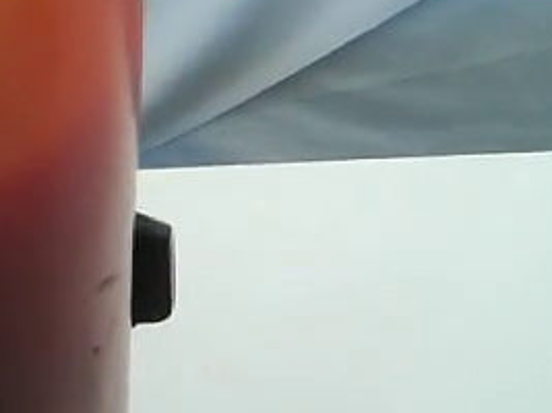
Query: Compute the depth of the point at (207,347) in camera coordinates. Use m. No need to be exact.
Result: 0.58 meters
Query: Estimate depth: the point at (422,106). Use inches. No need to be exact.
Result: 49 inches
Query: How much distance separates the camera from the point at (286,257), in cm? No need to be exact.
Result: 64 centimeters
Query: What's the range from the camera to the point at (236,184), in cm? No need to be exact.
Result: 74 centimeters
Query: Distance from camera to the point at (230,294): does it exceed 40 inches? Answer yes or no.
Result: No
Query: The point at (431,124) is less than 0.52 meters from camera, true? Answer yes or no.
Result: No
